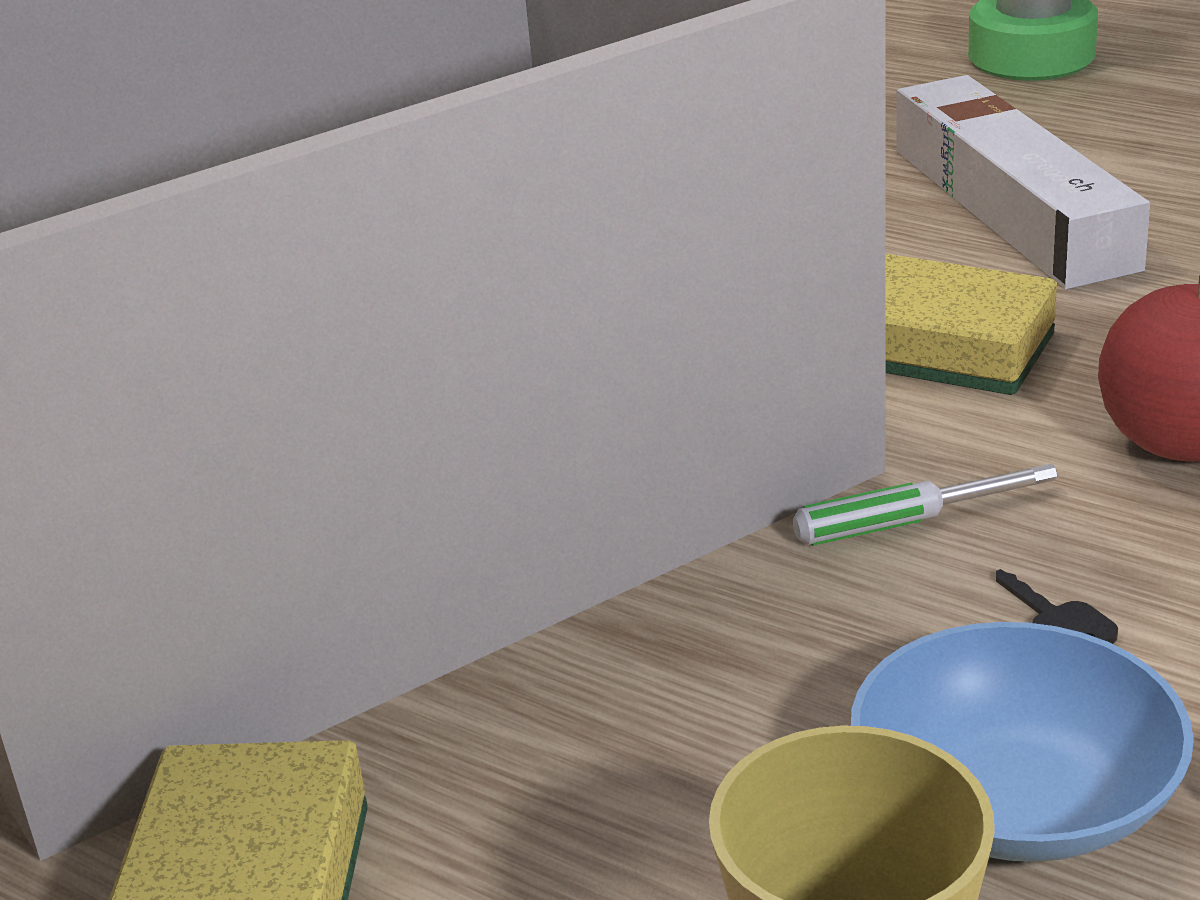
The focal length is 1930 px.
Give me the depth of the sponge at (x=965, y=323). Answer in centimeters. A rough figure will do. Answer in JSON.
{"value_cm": 88}
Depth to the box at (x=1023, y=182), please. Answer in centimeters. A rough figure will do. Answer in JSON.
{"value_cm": 97}
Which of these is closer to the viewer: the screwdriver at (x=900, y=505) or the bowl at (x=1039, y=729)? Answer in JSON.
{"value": "bowl"}
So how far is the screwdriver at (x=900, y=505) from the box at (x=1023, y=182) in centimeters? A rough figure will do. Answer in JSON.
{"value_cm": 26}
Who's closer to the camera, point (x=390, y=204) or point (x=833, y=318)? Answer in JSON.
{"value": "point (x=390, y=204)"}
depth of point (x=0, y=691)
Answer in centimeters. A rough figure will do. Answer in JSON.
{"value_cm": 63}
